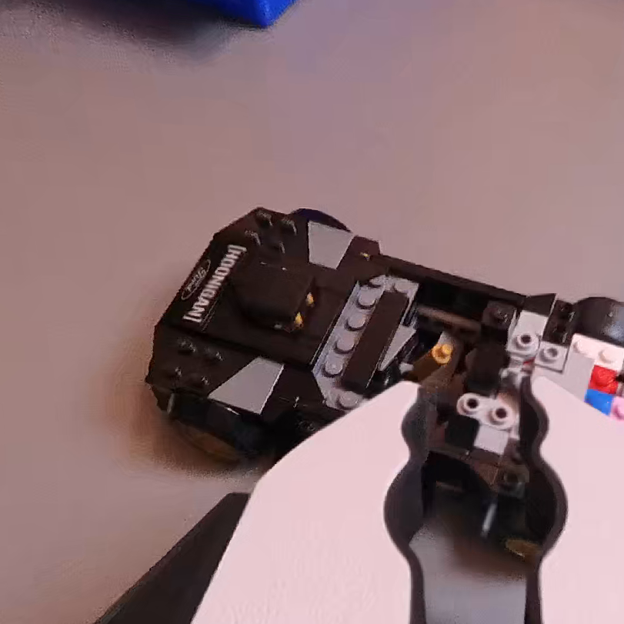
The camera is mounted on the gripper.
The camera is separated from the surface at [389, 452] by 0.101 m.
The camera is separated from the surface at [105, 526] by 0.193 m.
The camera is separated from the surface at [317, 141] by 0.267 m.
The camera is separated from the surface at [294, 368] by 0.177 m.
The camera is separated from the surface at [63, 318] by 0.239 m.
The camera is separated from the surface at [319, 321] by 0.180 m.
